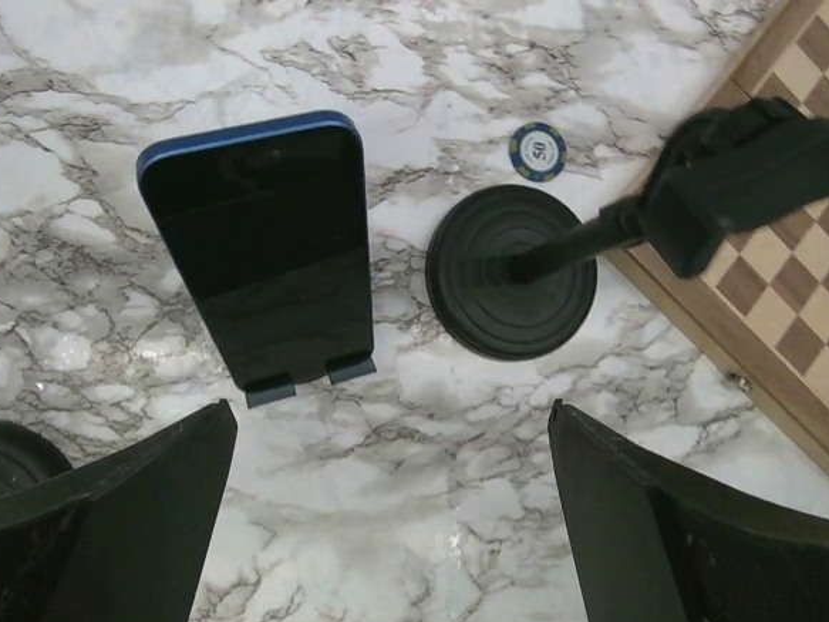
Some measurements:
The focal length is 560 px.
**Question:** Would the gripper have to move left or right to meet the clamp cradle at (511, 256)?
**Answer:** right

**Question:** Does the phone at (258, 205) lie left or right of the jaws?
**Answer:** left

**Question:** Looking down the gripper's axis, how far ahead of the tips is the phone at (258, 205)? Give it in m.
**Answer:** 0.076 metres

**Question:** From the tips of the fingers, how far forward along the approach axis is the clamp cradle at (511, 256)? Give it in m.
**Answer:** 0.182 metres

